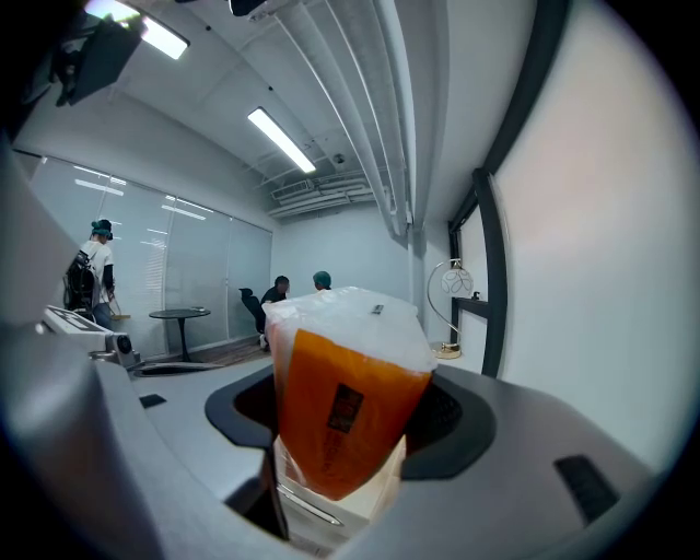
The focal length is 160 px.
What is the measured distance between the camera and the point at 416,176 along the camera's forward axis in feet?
4.169

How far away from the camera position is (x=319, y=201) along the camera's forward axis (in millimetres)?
3048

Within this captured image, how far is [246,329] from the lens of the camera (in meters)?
2.924

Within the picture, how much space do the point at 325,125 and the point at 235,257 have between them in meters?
2.730

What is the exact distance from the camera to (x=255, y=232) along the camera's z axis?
10.570ft

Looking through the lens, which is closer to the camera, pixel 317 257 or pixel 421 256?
pixel 421 256

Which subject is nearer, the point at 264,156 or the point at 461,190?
the point at 461,190

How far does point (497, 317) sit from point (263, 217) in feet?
13.671

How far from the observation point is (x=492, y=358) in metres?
0.722

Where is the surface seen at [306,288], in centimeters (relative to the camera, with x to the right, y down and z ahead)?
(-89.6, 22.1, 342.7)

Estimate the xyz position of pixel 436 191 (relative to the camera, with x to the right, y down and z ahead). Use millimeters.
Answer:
(689, -674, 1121)

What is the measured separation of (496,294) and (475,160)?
795 millimetres

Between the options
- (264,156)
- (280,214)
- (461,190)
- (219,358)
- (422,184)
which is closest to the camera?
(461,190)

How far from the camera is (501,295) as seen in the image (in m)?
0.725

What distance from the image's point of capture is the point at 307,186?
2.814m

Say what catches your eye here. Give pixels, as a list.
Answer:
- pack [341, 407]

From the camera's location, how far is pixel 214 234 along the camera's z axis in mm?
2380

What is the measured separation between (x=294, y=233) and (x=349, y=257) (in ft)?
4.874
